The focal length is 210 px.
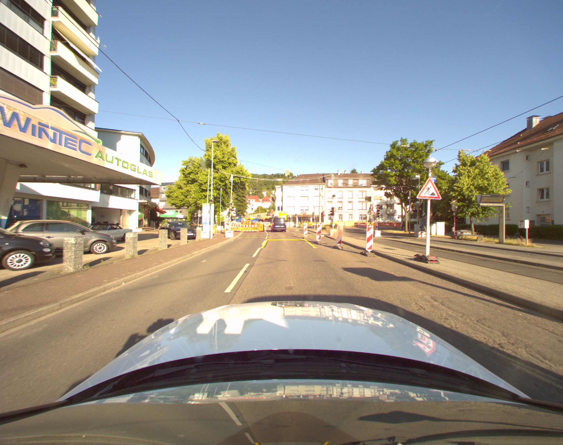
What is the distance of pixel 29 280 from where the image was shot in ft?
17.3

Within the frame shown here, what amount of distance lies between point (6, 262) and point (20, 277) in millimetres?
1121

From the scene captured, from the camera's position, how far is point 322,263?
24.6 feet

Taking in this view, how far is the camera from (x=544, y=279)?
5.65 m

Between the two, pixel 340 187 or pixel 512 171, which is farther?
pixel 340 187

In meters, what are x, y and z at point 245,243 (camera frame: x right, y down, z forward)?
(-2.85, 1.52, 14.90)

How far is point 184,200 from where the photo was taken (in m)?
47.9

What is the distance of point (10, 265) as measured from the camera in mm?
6056

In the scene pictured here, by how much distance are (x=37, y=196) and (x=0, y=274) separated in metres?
13.9

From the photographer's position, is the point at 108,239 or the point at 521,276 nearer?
the point at 521,276

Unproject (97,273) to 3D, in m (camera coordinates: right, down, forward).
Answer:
(-5.41, 1.48, 6.07)

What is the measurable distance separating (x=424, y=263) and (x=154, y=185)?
1381cm

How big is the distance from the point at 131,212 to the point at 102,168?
18276mm

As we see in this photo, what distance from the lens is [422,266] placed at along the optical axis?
657cm

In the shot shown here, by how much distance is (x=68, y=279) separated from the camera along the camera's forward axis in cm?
545

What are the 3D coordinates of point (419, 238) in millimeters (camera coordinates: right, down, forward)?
(12643, 1578, 19824)

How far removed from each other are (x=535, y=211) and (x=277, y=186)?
52436 millimetres

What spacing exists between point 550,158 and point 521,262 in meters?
24.7

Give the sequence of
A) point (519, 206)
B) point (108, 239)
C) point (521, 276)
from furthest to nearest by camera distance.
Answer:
point (519, 206) > point (108, 239) > point (521, 276)

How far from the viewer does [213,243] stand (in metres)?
14.1

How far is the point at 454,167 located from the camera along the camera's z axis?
59.8 ft

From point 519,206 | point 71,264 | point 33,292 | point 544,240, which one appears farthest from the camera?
point 519,206

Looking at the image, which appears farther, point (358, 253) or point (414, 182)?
point (414, 182)
